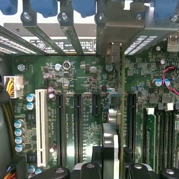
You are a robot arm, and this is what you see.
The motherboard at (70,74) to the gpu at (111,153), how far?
about 11.4 cm

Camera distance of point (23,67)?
about 21.3 cm

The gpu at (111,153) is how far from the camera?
about 12.2 cm

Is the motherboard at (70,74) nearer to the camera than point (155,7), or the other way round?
point (155,7)

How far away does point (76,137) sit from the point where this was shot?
about 21.4 cm

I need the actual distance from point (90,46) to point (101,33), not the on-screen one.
about 9.1 cm

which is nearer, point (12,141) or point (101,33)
point (101,33)

